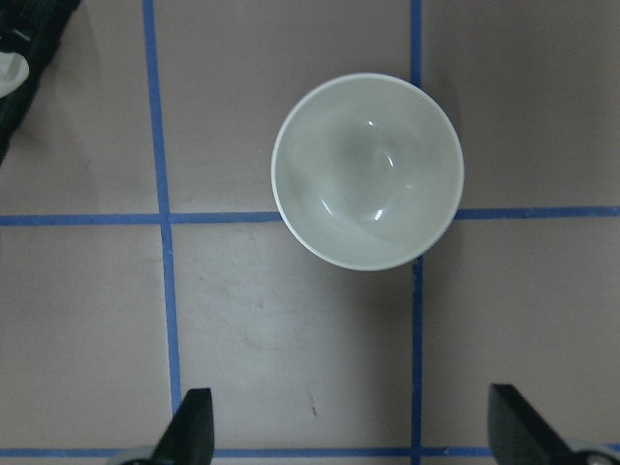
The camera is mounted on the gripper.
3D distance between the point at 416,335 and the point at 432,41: 27.6 cm
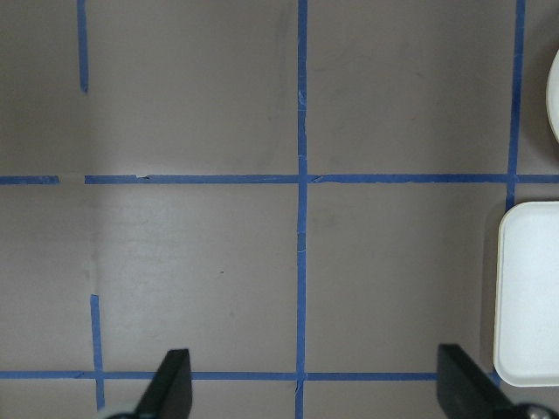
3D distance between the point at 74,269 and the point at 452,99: 47.7 cm
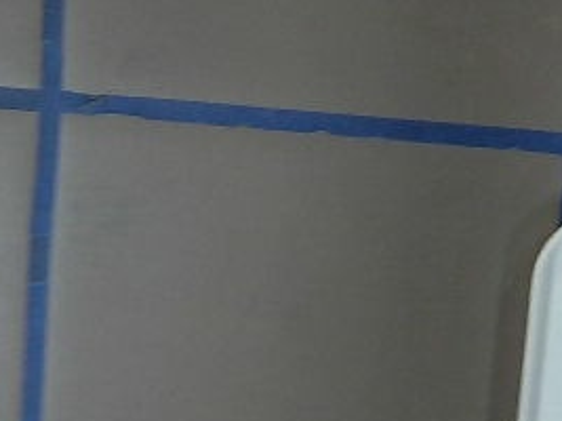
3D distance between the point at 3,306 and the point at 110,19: 14.2 cm
